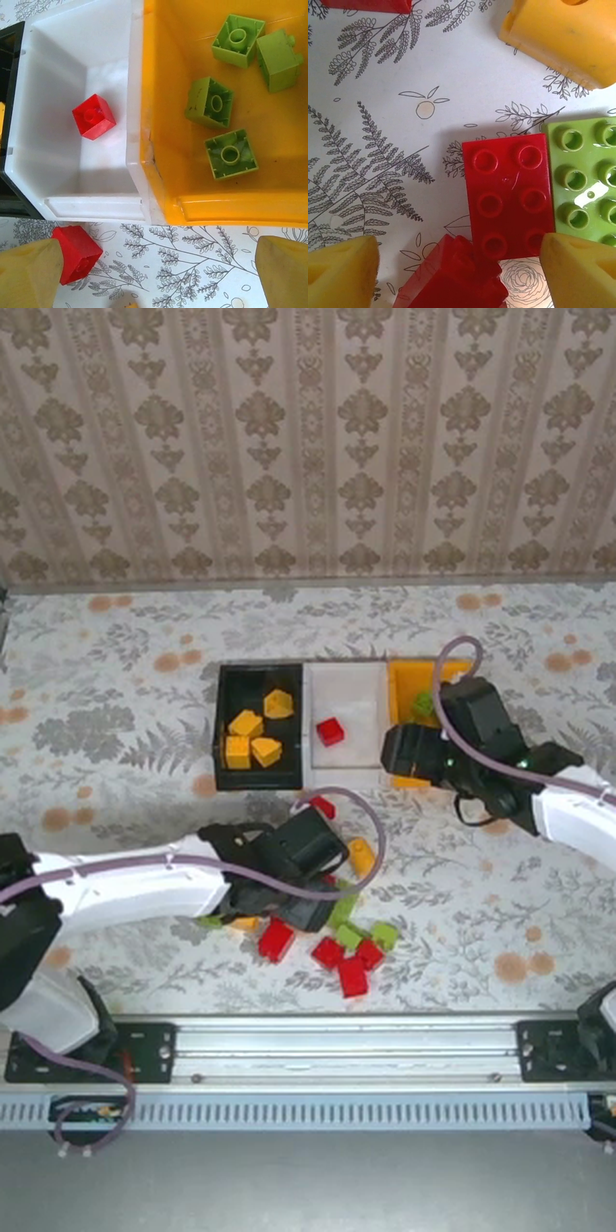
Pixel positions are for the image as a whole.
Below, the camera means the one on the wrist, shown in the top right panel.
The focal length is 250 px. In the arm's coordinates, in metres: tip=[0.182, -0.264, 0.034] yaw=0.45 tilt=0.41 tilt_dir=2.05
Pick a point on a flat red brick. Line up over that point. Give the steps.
Flat red brick: at (509, 192)
Spot straight below the gripper: (461, 233)
Gap right in the image ≈ 0.019 m
Gap up in the image ≈ 0.019 m
Image right, in the arm's axes = (cos(yaw), sin(yaw)) = (cos(0.45), sin(0.45)) = (0.900, 0.435)
Image up, in the arm's axes = (-sin(yaw), cos(yaw)) = (-0.435, 0.900)
Move = gap right × image right + gap up × image up = 0.019 × (0.900, 0.435) + 0.019 × (-0.435, 0.900) = (0.009, 0.025) m
Goal = tip + move = (0.182, -0.264) + (0.009, 0.025) = (0.191, -0.239) m
Distance to move = √(0.009² + 0.025²) = 0.027 m
Lined up before moving (within 0.02 m)? 0.027 ≥ 0.02, so no
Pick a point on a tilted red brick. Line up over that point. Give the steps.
Tilted red brick: at (451, 276)
Spot straight below the gripper: (461, 233)
Gap right in the image ≈ -0.003 m
Gap up in the image ≈ -0.007 m
Image right, in the arm's axes = (cos(yaw), sin(yaw)) = (cos(0.45), sin(0.45)) = (0.900, 0.435)
Image up, in the arm's axes = (-sin(yaw), cos(yaw)) = (-0.435, 0.900)
Move = gap right × image right + gap up × image up = -0.003 × (0.900, 0.435) + (-0.007) × (-0.435, 0.900) = (0.000, -0.008) m
Goal = tip + move = (0.182, -0.264) + (0.000, -0.008) = (0.182, -0.272) m
Distance to move = √(0.000² + (-0.008)²) = 0.008 m
Lined up before moving (within 0.02 m)? 0.008 < 0.02, so yes
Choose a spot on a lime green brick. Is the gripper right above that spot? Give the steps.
Lime green brick: at (589, 180)
Spot straight below the gripper: (461, 233)
Gap right in the image ≈ 0.053 m
Gap up in the image ≈ 0.022 m
Image right, in the arm's axes = (cos(yaw), sin(yaw)) = (cos(0.45), sin(0.45)) = (0.900, 0.435)
Image up, in the arm's axes = (-sin(yaw), cos(yaw)) = (-0.435, 0.900)
Move = gap right × image right + gap up × image up = 0.053 × (0.900, 0.435) + 0.022 × (-0.435, 0.900) = (0.038, 0.043) m
Goal = tip + move = (0.182, -0.264) + (0.038, 0.043) = (0.220, -0.221) m
Distance to move = √(0.038² + 0.043²) = 0.057 m
Lined up (within 0.02 m)? 0.057 ≥ 0.02, so no
